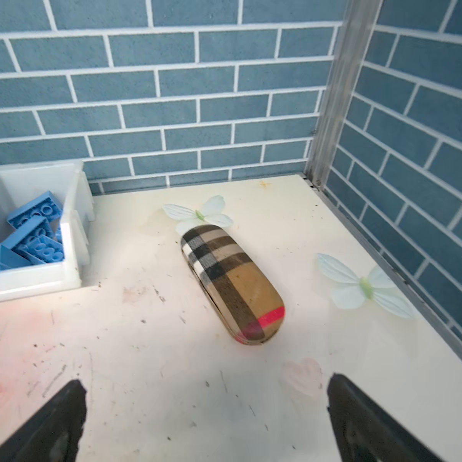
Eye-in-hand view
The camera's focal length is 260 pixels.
<question>Find the bigger object: the light blue brick seen at [236, 45] or the plaid case. Format: JSON</question>
<answer>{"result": "plaid case"}</answer>
<question>Camera-wise, the plaid case or the light blue brick seen at [236, 45], which is closer? Format: JSON</question>
<answer>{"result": "plaid case"}</answer>
<question>how far the plaid case seen at [246, 300] from the light blue brick seen at [236, 45]
In cm, please. Format: JSON</question>
<answer>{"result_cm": 35.0}</answer>
<question>For a two-finger grasp, how wide is the plaid case (cm)? Format: JSON</question>
<answer>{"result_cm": 6.2}</answer>
